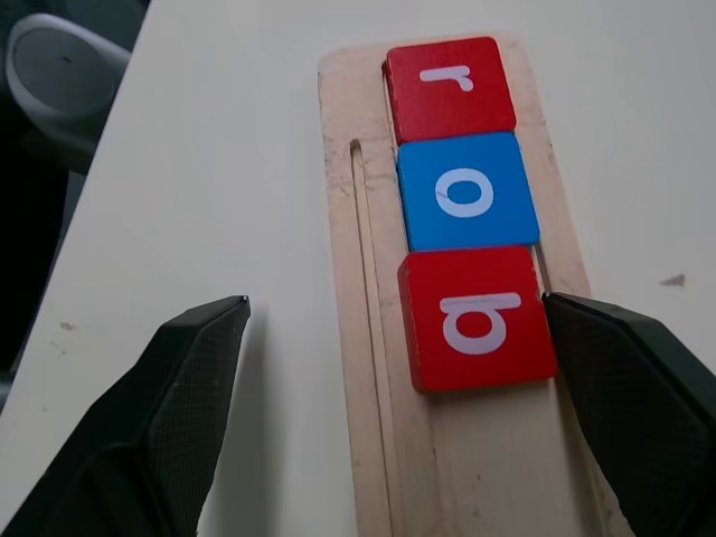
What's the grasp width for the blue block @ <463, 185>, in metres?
0.031 m or so.
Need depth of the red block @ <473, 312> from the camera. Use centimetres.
Around 9.8 cm.
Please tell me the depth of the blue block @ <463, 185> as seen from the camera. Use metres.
Looks like 0.110 m.
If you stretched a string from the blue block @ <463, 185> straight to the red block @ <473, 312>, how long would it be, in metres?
It comes to 0.033 m.
